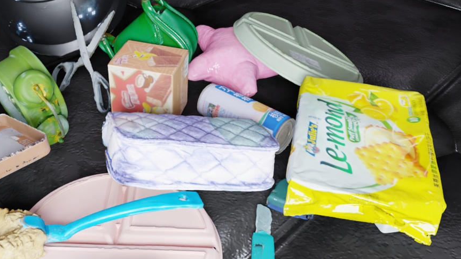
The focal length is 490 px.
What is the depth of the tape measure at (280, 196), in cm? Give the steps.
Edge pixels: (280, 180), (309, 219)
True span ≈ 5.8 cm
Span in the image = √((309 − 280)² + (219 − 180)²) = 49 px
Distance from the camera = focal length × true span / span in the image = 490 × 5.8 / 49 = 58.0 cm
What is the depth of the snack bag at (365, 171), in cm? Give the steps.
Edge pixels: (286, 177), (446, 204)
True span ≈ 19.3 cm
Span in the image = √((446 − 286)² + (204 − 177)²) = 162 px
Distance from the camera = focal length × true span / span in the image = 490 × 19.3 / 162 = 58.4 cm
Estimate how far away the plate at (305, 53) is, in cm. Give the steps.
Edge pixels: (245, 14), (361, 83)
True span ≈ 21.3 cm
Span in the image = √((361 − 245)² + (83 − 14)²) = 135 px
Distance from the camera = focal length × true span / span in the image = 490 × 21.3 / 135 = 77.3 cm
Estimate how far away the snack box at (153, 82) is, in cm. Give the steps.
Edge pixels: (108, 77), (187, 77)
True span ≈ 11.4 cm
Span in the image = 187 − 108 = 79 px
Distance from the camera = focal length × true span / span in the image = 490 × 11.4 / 79 = 70.7 cm
